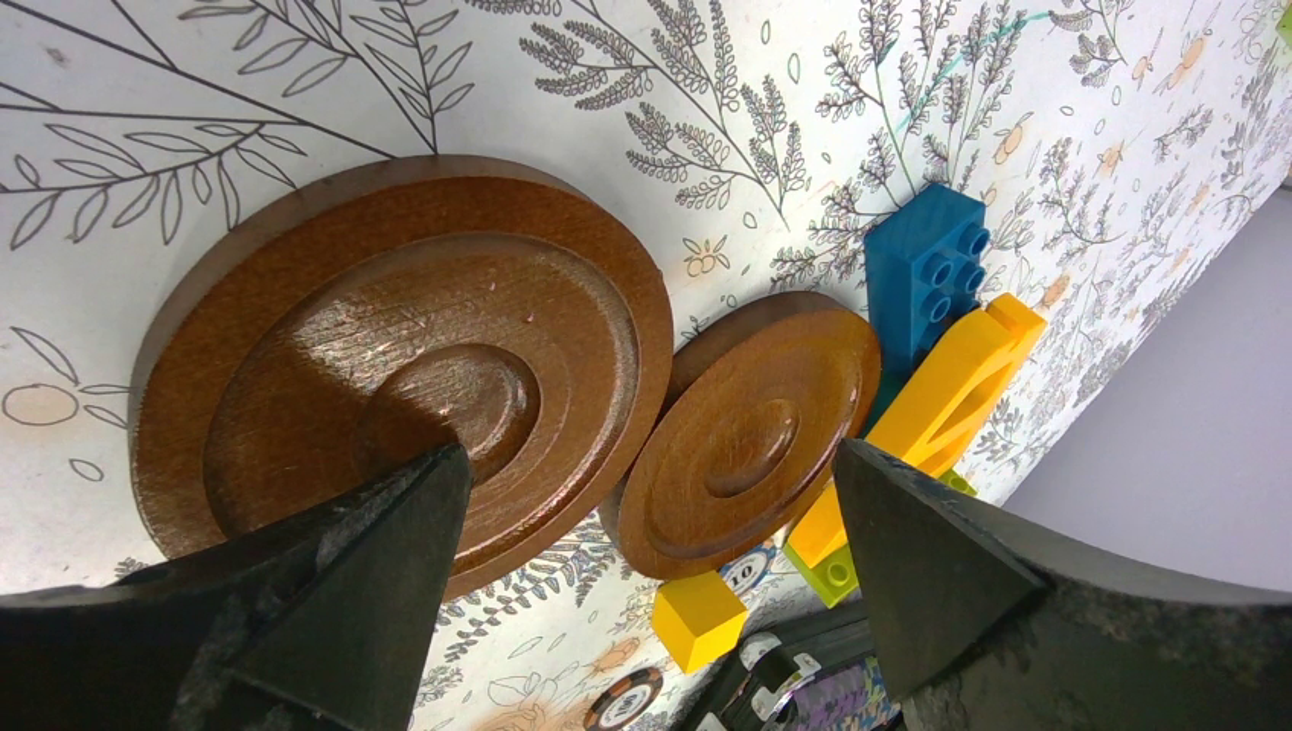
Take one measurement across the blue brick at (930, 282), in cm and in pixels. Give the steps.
Physical size ~ 3.6 cm
Opposite edges: (867, 286), (981, 280)
Size in pixels = sqrt((981 - 867)**2 + (286 - 280)**2) = 114 px
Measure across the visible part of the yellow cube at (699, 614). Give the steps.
Physical size ~ 3.4 cm
Opposite edges: (661, 641), (733, 592)
Size in pixels = sqrt((733 - 661)**2 + (641 - 592)**2) = 87 px
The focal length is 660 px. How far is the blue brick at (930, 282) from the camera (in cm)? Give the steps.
Depth = focal length * physical size / size in pixels = 660 * 3.6 / 114 = 20.8 cm
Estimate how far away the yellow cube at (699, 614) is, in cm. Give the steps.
Depth = focal length * physical size / size in pixels = 660 * 3.4 / 87 = 25.8 cm
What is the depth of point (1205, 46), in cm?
26.4
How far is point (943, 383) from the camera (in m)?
0.214
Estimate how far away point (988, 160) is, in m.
0.218
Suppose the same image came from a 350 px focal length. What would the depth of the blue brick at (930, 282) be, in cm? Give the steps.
Depth = focal length * physical size / size in pixels = 350 * 3.6 / 114 = 11.1 cm
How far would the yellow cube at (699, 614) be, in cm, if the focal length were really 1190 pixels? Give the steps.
Depth = focal length * physical size / size in pixels = 1190 * 3.4 / 87 = 46.5 cm
